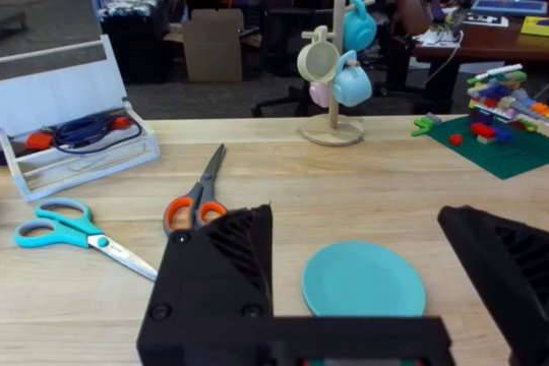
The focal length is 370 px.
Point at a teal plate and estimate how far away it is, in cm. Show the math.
Location: (362, 283)
Edges: (302, 278), (420, 278)
Size in the image = 420 - 302 = 118 px
Physical size ≈ 11.3 cm
Distance = focal length * physical size / size in the image = 370 * 11.3 / 118 = 35.4 cm
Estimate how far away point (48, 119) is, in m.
0.57
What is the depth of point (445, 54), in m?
1.32
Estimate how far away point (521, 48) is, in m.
1.33
